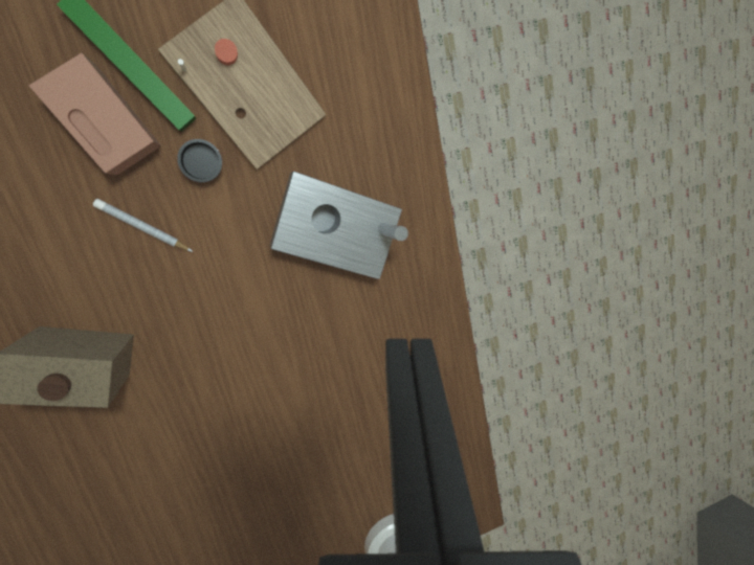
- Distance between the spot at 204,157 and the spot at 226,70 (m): 0.090
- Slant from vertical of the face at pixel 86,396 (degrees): 90
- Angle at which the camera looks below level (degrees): 70
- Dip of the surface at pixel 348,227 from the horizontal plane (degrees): 0
